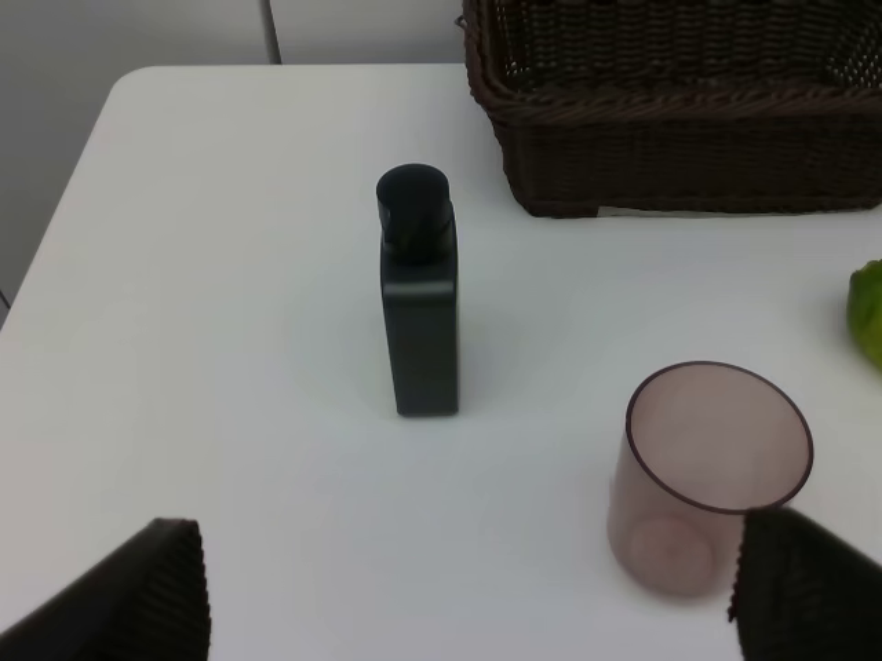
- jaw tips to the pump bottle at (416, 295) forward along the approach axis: 9.0 inches
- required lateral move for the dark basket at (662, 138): Right
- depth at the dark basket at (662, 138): 18.4 inches
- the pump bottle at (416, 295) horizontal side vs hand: Left
